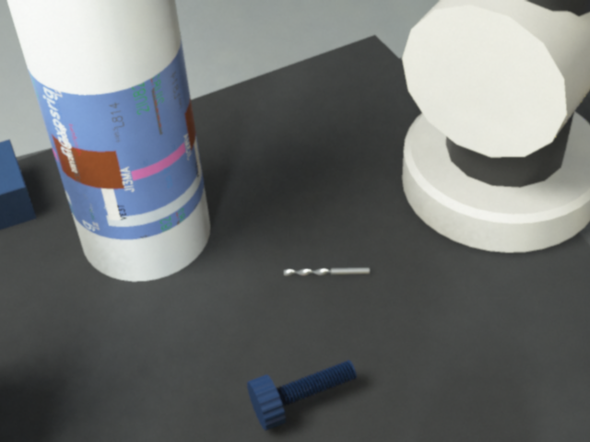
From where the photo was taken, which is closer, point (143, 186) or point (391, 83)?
point (143, 186)

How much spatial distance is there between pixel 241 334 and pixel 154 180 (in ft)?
0.36

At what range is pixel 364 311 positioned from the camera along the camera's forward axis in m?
0.59

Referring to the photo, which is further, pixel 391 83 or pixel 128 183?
pixel 391 83

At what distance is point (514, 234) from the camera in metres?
0.60

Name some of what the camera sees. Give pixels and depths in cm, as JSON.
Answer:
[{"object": "bolt", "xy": [293, 391], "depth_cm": 52.9}]

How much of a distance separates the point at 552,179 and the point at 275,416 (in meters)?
0.24

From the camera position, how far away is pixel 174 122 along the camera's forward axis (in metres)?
0.54

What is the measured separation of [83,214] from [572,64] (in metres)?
0.30

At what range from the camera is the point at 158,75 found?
512 millimetres

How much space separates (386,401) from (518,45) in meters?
0.21

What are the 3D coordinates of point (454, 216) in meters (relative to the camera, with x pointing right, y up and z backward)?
(0.102, 0.003, -0.607)

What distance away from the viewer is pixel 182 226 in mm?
596

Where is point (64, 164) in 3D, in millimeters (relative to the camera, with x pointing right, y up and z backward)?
(-137, 34, -556)

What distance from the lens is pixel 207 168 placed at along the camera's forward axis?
0.69 m

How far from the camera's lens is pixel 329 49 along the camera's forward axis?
86.73 inches

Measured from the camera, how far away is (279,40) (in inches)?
87.96
